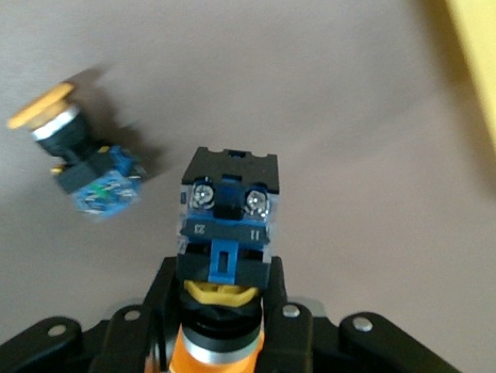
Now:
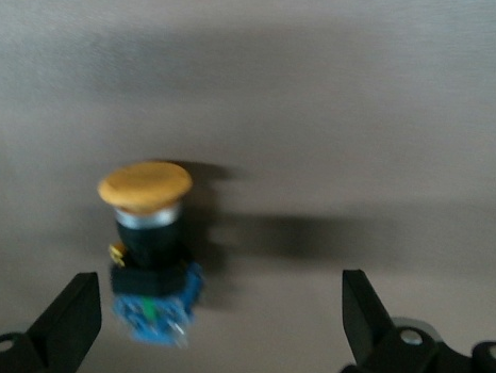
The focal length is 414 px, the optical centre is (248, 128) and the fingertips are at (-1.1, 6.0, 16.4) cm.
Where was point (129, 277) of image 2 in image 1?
[70, 176]
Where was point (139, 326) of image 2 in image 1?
[103, 207]
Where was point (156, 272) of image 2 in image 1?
[85, 160]
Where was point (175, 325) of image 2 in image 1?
[124, 191]
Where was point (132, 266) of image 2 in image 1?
[68, 168]
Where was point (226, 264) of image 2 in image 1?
[142, 138]
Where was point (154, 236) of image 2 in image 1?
[65, 135]
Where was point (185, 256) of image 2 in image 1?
[106, 144]
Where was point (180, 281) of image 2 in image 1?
[107, 158]
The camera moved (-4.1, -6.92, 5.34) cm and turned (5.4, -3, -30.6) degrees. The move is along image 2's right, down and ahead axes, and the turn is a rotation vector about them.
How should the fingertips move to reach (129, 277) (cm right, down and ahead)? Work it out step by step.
In image 1: (70, 176)
Lens distortion: small
Without the rotation = (70, 176) rotated by (-5.4, 3, 30.6) degrees = (84, 122)
Disparity in y = 122 - 277 = -155 px
Pixels from centre = 122 - 128 = -6 px
Depth = (focal length * move down - pixels from centre * move ahead) / disparity = (414 * (-6.92) - (-6) * 5.34) / (-155) = (-2864.88 - (-32.04)) / (-155) = -2832.84 / (-155) = 18.3 cm
Right of the camera = (x - centre x) * depth / focal length = (129 - 248) * 18.3 / 414 = -5.3 cm
Down from the camera = (y - centre y) * depth / focal length = (277 - 128) * 18.3 / 414 = 6.6 cm
Offset = (right, down, depth) - fingertips = (-5.3, 6.6, 18.3) - (-1.1, 6.0, 16.4) = (-4.2, 0.6, 1.9) cm
Between the fingers? no
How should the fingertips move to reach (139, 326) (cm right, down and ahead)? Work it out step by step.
In image 1: (103, 207)
Lens distortion: small
Without the rotation = (103, 207) rotated by (-5.4, 3, 30.6) degrees = (94, 165)
Disparity in y = 165 - 326 = -161 px
Pixels from centre = 165 - 128 = 37 px
Depth = (focal length * move down - pixels from centre * move ahead) / disparity = (414 * (-6.92) - 37 * 5.34) / (-161) = (-2864.88 - 197.58) / (-161) = -3062.46 / (-161) = 19.0 cm
Right of the camera = (x - centre x) * depth / focal length = (139 - 248) * 19.0 / 414 = -5.0 cm
Down from the camera = (y - centre y) * depth / focal length = (326 - 128) * 19.0 / 414 = 9.1 cm
Offset = (right, down, depth) - fingertips = (-5.0, 9.1, 19.0) - (-1.1, 6.0, 16.4) = (-3.9, 3.1, 2.6) cm
Between the fingers? no
